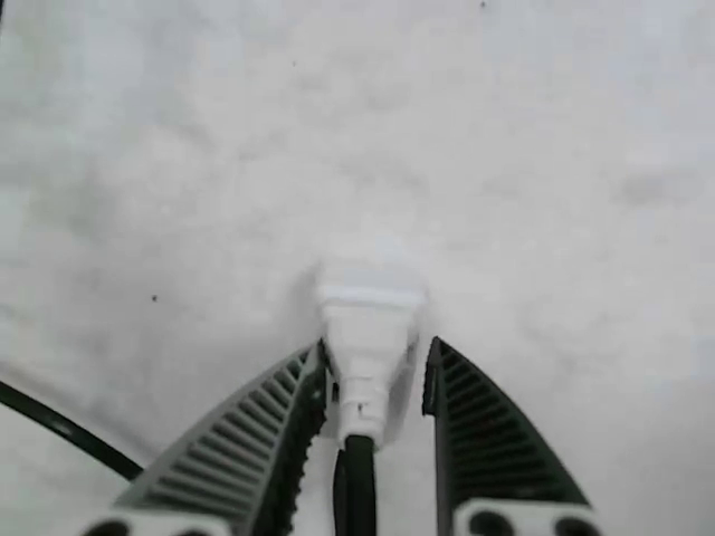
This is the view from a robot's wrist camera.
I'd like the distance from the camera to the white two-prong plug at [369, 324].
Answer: It's about 12.9cm away.
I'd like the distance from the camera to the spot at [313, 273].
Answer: It's about 14.5cm away.
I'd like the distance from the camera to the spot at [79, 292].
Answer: It's about 15.2cm away.
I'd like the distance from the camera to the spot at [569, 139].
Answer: It's about 12.4cm away.
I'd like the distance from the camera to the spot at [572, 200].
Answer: It's about 13.1cm away.
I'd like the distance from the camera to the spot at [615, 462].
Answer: It's about 17.1cm away.
